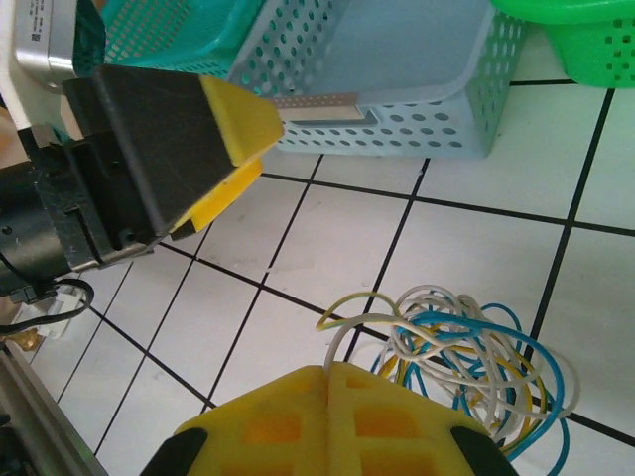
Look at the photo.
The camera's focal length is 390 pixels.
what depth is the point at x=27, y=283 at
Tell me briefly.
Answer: The point at x=27, y=283 sits 17.5 cm from the camera.
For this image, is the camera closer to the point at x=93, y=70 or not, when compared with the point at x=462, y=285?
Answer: Yes
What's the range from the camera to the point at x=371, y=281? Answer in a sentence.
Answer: In camera coordinates, the point at x=371, y=281 has a depth of 27.5 cm.
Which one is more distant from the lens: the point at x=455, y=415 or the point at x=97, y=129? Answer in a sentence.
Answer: Comparing how far the point at x=455, y=415 and the point at x=97, y=129 are from the camera, the farther is the point at x=97, y=129.
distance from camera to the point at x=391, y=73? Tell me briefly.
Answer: The point at x=391, y=73 is at a depth of 34.0 cm.
